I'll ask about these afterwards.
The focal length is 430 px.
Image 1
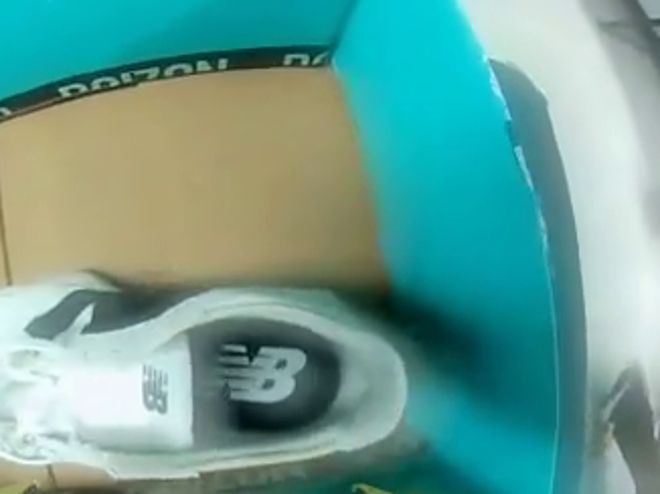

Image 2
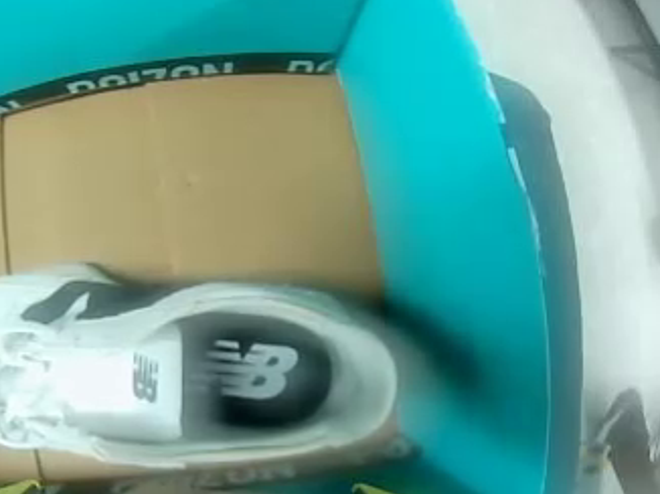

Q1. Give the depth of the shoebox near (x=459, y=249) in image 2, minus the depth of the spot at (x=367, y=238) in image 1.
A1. -87 mm.

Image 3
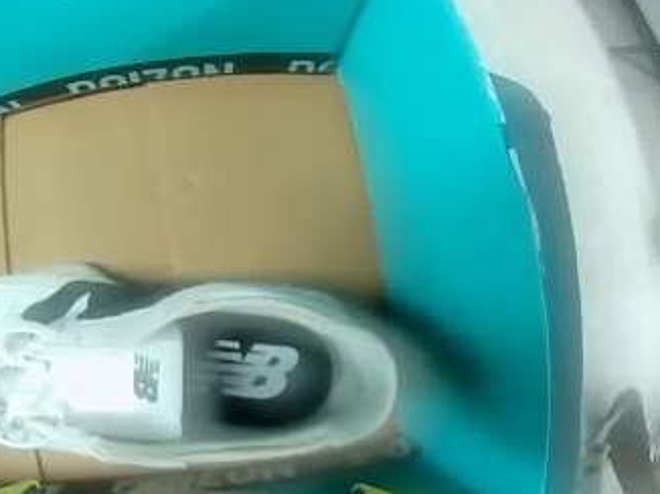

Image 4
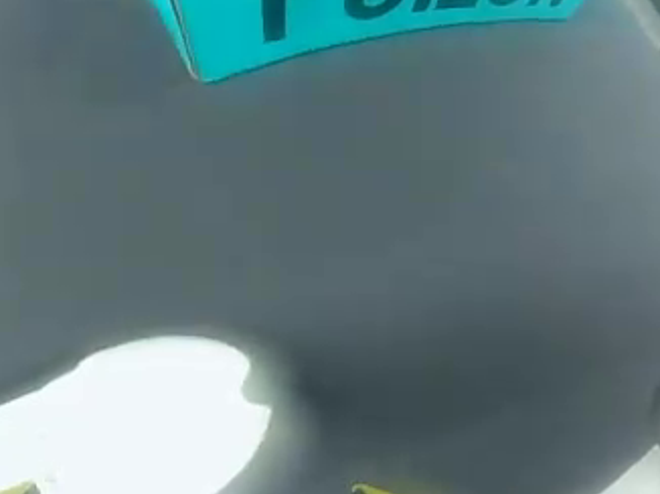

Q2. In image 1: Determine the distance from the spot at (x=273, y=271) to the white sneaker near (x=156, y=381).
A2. 119 mm.

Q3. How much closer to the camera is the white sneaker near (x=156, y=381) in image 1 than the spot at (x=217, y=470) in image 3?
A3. 67 mm.

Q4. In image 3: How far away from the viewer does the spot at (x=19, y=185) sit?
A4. 237 mm.

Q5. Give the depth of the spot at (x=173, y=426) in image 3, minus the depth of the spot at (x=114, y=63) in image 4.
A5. -112 mm.

